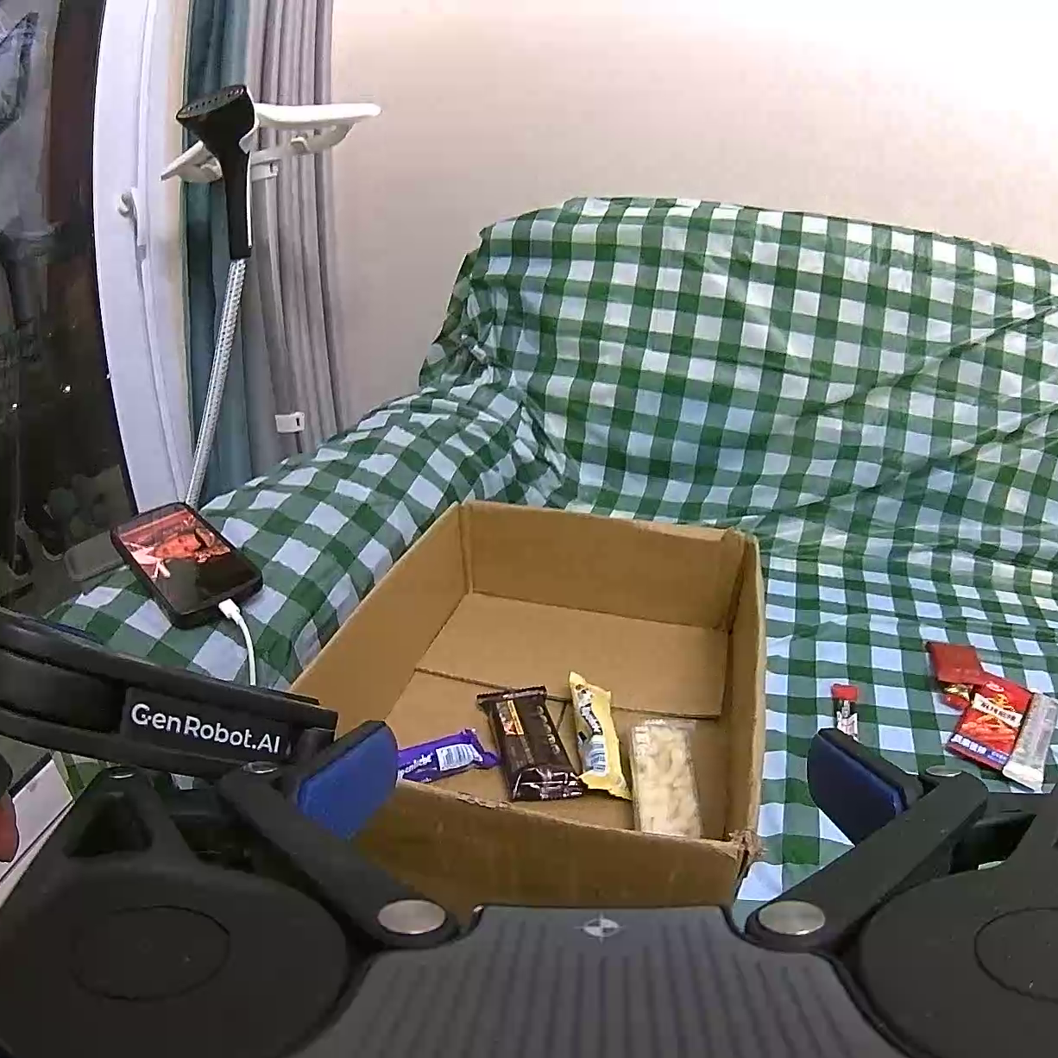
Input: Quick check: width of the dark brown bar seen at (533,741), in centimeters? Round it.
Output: 4
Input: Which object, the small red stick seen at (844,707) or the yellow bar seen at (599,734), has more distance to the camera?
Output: small red stick
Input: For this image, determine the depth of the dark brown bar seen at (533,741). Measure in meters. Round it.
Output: 0.45
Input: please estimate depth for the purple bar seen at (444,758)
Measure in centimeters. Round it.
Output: 42
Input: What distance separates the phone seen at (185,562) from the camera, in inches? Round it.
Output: 16
